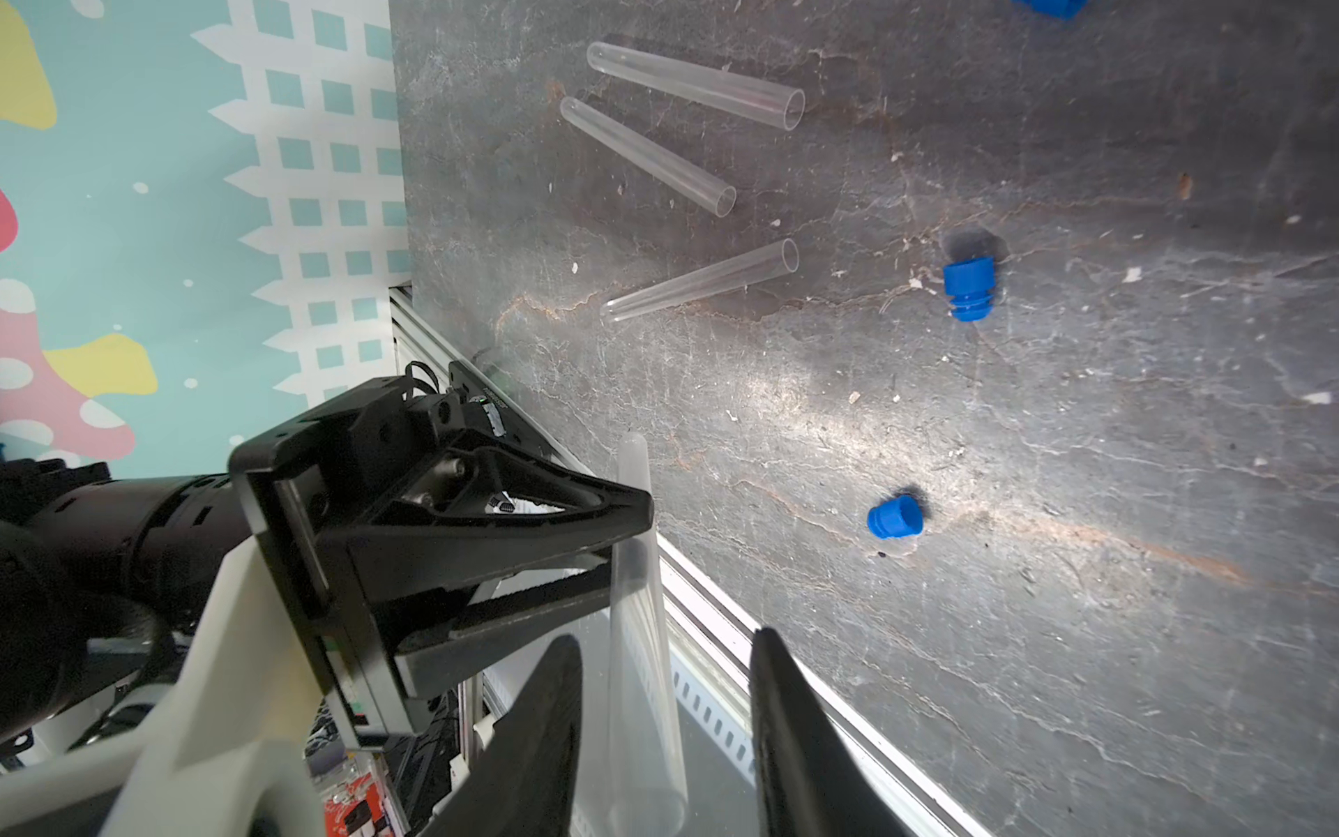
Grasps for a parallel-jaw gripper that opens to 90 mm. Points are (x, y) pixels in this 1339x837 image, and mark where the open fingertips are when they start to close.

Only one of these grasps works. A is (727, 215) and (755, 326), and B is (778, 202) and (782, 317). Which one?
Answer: B

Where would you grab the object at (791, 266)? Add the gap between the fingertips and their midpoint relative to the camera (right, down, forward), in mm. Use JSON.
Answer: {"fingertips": [[766, 199], [783, 322]], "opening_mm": 56, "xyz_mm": [58, -67, 235]}

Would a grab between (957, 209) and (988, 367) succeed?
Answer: Yes

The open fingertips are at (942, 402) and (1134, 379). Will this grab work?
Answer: No

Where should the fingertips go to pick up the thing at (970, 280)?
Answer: [[921, 300], [1036, 277]]

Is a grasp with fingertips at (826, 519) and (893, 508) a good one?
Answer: No

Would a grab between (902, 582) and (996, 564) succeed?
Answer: No

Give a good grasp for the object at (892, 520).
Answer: [[876, 478], [917, 557]]

